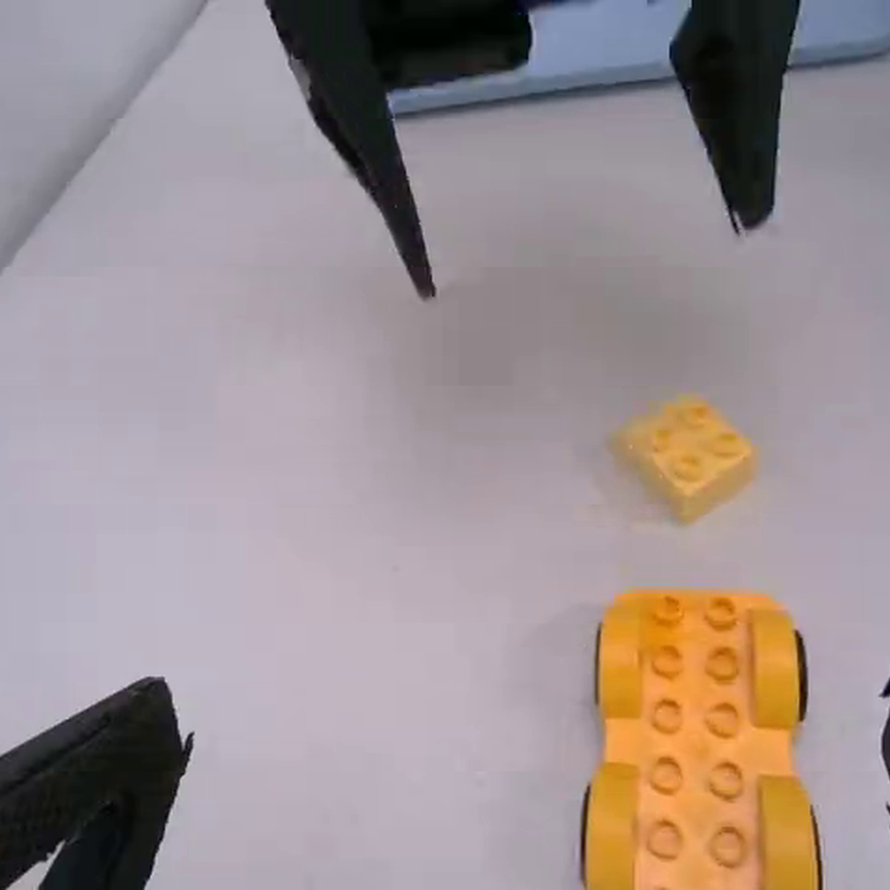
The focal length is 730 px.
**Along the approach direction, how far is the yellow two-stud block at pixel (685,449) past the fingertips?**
It's 6.6 in.

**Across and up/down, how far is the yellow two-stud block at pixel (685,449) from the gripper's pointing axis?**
Shift 2.2 in to the right and 1.7 in down.

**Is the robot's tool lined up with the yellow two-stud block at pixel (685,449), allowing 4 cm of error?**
no

